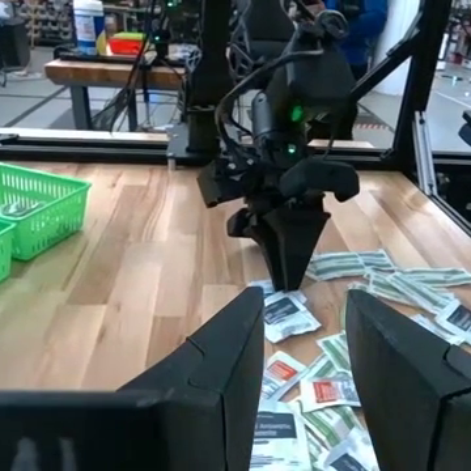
How far should I advance the hand so its fingertips are level with the white packet @ (285, 370) in inches?
7.6
Calculate the gripper-frame translation, excluding approach, that aligns the gripper with the white packet @ (285, 370). Answer in inches.
left 0.1, down 6.4
